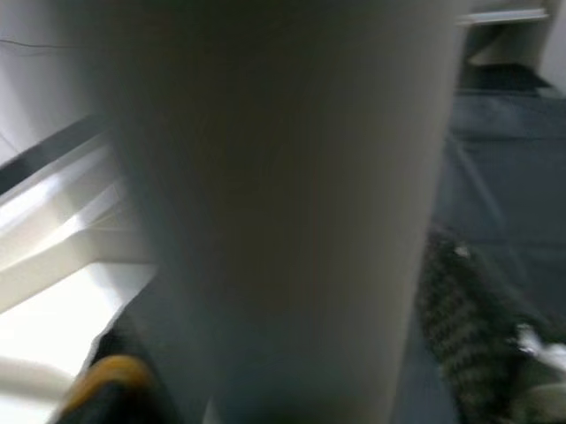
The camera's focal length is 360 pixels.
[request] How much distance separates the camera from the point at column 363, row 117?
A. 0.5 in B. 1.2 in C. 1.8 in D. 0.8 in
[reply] C
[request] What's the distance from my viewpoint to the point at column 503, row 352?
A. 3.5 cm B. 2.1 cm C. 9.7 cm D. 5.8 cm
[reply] D
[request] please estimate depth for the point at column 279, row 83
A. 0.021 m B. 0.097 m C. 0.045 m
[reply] C
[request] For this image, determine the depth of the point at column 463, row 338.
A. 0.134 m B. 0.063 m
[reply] B
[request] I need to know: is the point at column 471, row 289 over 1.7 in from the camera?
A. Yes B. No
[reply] A
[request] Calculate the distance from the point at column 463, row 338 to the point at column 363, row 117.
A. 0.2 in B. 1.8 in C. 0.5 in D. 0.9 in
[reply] B
